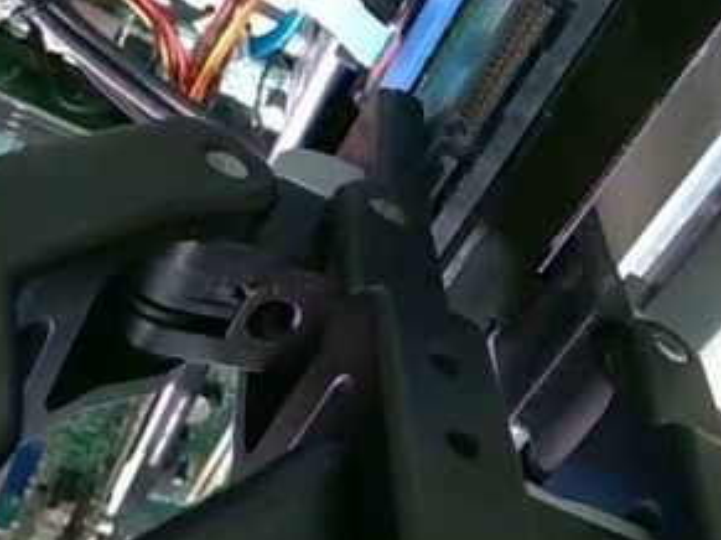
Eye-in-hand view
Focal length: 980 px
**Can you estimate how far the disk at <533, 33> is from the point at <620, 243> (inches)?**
3.8 in

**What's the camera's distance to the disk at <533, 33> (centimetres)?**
13.2 cm

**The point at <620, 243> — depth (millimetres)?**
220 mm

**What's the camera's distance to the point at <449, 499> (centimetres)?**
7.6 cm

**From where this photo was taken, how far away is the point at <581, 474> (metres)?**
0.121 m

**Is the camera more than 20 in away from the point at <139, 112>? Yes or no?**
no

